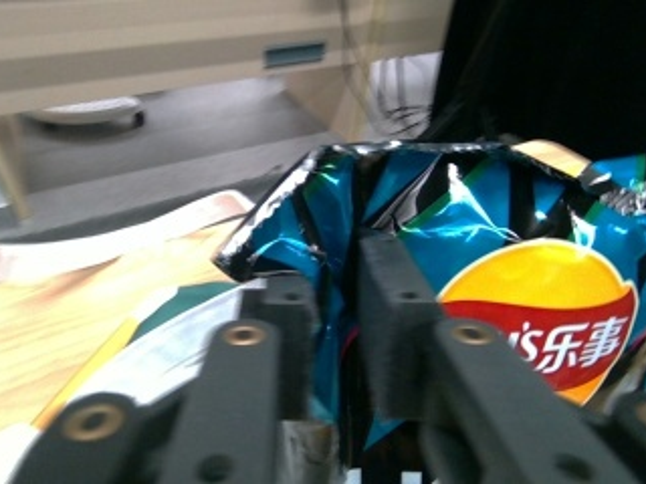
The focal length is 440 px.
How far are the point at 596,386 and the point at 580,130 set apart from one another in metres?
1.464

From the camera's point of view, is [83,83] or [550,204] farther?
[83,83]

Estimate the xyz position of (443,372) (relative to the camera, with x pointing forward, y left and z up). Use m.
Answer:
(0.069, -0.018, -0.020)

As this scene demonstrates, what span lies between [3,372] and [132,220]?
109.1 cm

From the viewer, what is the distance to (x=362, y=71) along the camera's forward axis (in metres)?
1.557

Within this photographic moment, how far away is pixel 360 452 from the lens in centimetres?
12.5

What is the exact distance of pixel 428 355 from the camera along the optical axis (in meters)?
0.075

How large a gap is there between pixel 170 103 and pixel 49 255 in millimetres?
1744

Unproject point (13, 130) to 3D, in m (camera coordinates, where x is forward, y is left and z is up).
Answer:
(1.517, 1.145, 0.415)

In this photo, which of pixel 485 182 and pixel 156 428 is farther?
pixel 485 182

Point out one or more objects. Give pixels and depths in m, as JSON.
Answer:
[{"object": "crisp bag", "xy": [542, 303], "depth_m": 0.133}]

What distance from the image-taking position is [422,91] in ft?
5.829

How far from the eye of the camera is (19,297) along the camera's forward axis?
305mm

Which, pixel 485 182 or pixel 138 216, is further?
pixel 138 216

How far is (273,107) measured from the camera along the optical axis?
1.912 meters

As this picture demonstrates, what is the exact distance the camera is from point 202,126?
1.734 metres

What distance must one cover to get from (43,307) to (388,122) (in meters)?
1.578

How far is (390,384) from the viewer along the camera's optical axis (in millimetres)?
81
